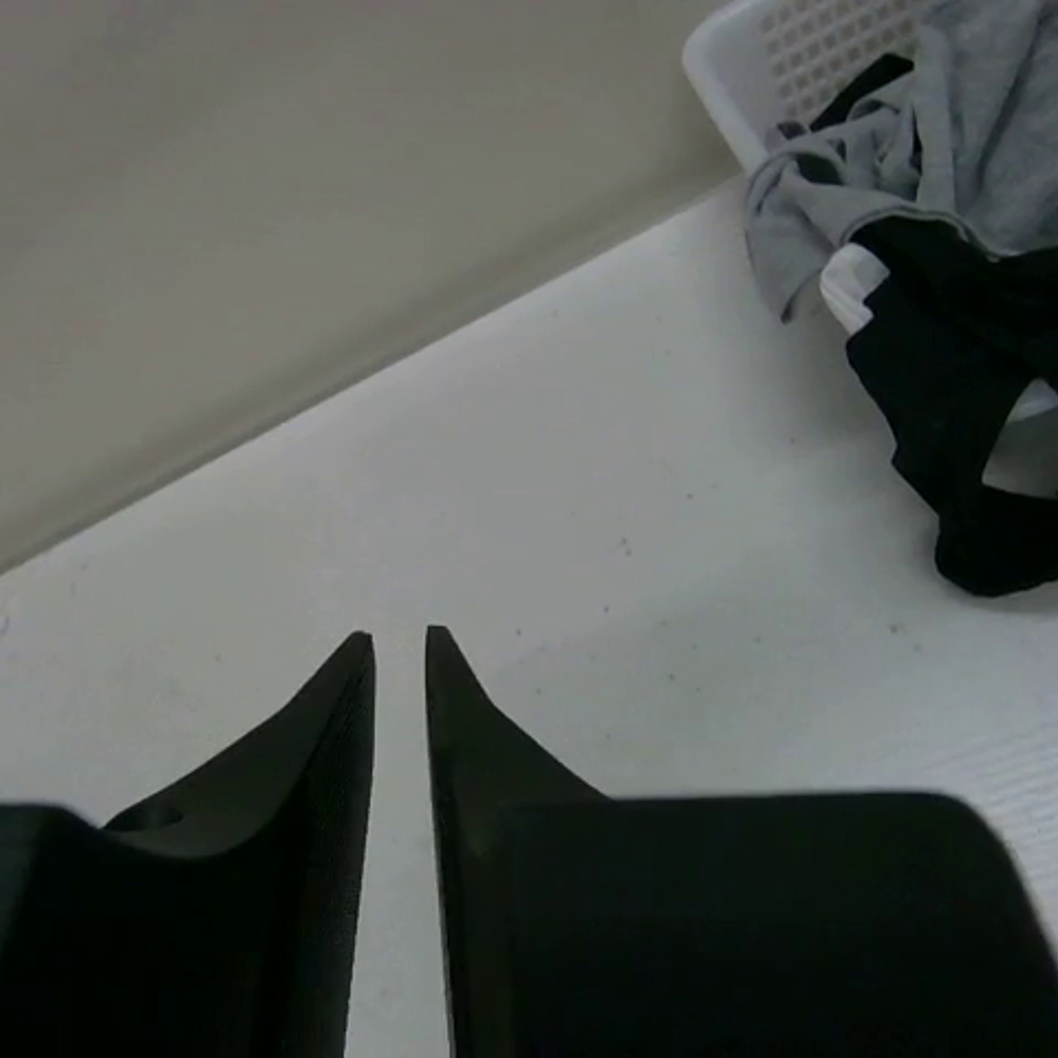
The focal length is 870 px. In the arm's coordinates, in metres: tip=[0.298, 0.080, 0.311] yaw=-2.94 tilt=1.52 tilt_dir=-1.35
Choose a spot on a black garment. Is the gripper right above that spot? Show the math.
Black garment: at (968, 329)
Going straight down, the gripper lands at: (789, 952)
Gap right in the image ≈ 0.138 m
Gap up in the image ≈ 0.178 m
Image right, in the arm's axes = (cos(yaw), sin(yaw)) = (cos(-2.94), sin(-2.94)) = (-0.980, -0.200)
Image up, in the arm's axes = (-sin(yaw), cos(yaw)) = (0.200, -0.980)
Move = gap right * image right + gap up * image up = 0.138 * (-0.980, -0.200) + 0.178 * (0.200, -0.980) = (-0.100, -0.202) m
New position = tip + move = (0.298, 0.080) + (-0.100, -0.202) = (0.198, -0.122) m
Length of the move = sqrt((-0.100)^2 + (-0.202)^2) = 0.225 m
Lined up (within 0.02 m)? 0.225 >= 0.02, so no
